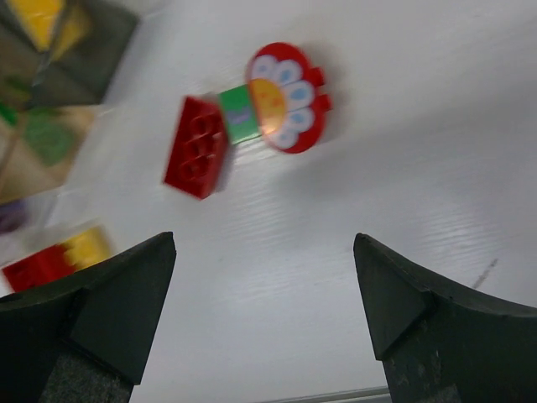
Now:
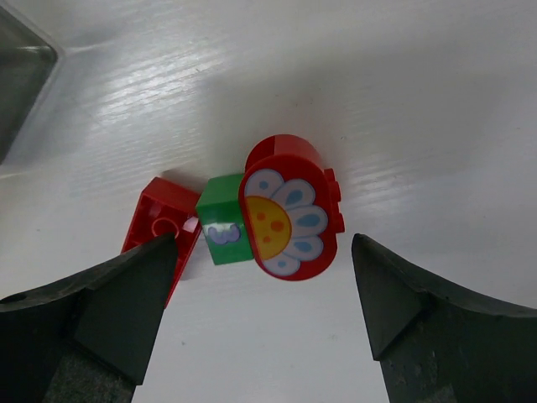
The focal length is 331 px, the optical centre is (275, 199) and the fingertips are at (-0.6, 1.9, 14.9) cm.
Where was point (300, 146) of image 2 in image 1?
[292, 43]
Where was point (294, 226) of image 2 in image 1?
[288, 100]
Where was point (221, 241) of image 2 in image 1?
[236, 121]
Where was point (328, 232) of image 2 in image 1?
[315, 103]
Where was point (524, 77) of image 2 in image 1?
out of view
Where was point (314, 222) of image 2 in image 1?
[303, 95]
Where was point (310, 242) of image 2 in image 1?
[302, 113]
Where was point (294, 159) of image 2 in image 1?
[284, 45]
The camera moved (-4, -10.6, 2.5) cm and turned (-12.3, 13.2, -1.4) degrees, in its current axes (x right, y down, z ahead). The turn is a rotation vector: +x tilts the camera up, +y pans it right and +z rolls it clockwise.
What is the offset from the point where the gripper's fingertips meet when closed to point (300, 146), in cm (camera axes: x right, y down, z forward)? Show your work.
In image 1: (292, 43)
Lens distortion: small
Corrected for the turn = (292, 43) rotated by (12.3, -13.2, 1.4) degrees = (217, -59)
Shift in y = -59 - 146 = -205 px
Pixels from centre = -59 - 199 = -258 px
Depth = (focal length × move down - pixels from centre × move ahead) / shift = (331 × (-10.6) - (-258) × 2.5) / (-205) = (-3508.6 - (-645)) / (-205) = -2863.6 / (-205) = 14.0 cm
Right of the camera = (x - centre x) × depth / focal length = (300 - 275) × 14.0 / 331 = 1.1 cm
Down from the camera = (y - centre y) × depth / focal length = (146 - 199) × 14.0 / 331 = -2.2 cm
From the fingertips = (right, down, depth) - fingertips = (1.1, -2.2, 14.0) - (-0.6, 1.9, 14.9) = (1.7, -4.1, -0.9) cm
Is that point where the fingertips would close? no
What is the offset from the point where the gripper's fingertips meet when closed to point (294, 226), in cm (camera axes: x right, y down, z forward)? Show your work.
In image 1: (288, 100)
Lens distortion: small
Corrected for the turn = (288, 100) rotated by (12.3, -13.2, 1.4) degrees = (212, 12)
Shift in y = 12 - 226 = -214 px
Pixels from centre = 12 - 199 = -187 px
Depth = (focal length × move down - pixels from centre × move ahead) / shift = (331 × (-10.6) - (-187) × 2.5) / (-214) = (-3508.6 - (-467.5)) / (-214) = -3041.1 / (-214) = 14.2 cm
Right of the camera = (x - centre x) × depth / focal length = (294 - 275) × 14.2 / 331 = 0.8 cm
Down from the camera = (y - centre y) × depth / focal length = (226 - 199) × 14.2 / 331 = 1.2 cm
From the fingertips = (right, down, depth) - fingertips = (0.8, 1.2, 14.2) - (-0.6, 1.9, 14.9) = (1.4, -0.7, -0.7) cm
Is that point where the fingertips would close? maybe
